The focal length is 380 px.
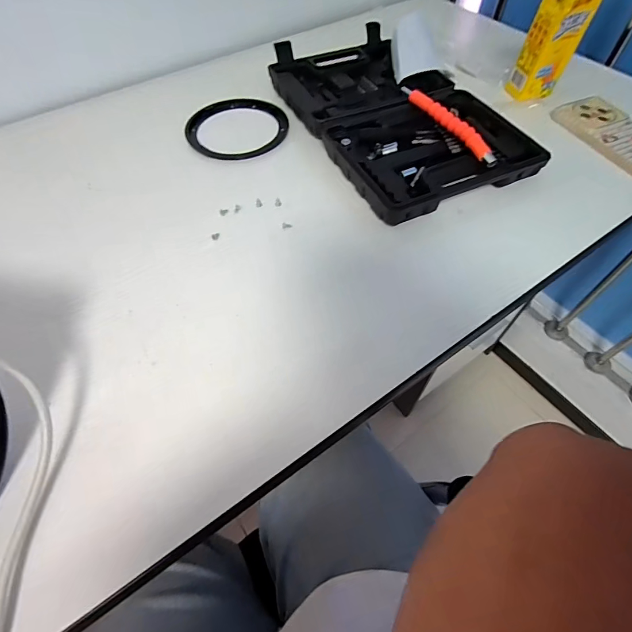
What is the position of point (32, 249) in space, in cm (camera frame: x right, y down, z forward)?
(-29.1, -6.9, 39.1)

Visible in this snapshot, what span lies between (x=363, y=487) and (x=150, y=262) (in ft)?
1.182

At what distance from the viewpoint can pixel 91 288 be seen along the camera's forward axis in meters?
0.370

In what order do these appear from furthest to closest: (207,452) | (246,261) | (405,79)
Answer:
(405,79), (246,261), (207,452)

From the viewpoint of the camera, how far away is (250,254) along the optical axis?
15.24 inches

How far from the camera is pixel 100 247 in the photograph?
0.399m

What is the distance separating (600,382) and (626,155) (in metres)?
0.762

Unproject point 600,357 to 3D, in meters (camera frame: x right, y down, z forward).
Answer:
(0.759, 0.111, 1.016)

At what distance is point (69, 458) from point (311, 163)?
0.386 metres

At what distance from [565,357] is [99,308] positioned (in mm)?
1150

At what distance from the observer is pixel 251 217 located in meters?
0.413

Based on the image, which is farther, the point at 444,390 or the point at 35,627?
the point at 444,390

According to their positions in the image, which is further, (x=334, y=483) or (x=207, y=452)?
(x=334, y=483)

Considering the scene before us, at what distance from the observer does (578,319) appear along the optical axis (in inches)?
42.12

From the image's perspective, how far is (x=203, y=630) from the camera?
1.250 ft

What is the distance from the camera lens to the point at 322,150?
47.5cm

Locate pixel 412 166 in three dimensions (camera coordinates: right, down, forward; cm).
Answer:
(11.0, -17.0, 43.4)

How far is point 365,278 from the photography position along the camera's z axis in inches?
16.72

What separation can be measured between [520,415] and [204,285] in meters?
1.049

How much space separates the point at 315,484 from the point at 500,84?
62.6 cm

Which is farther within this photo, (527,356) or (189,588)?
(527,356)

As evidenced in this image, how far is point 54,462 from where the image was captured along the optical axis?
0.275m

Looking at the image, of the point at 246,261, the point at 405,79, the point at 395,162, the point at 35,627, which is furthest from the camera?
the point at 405,79
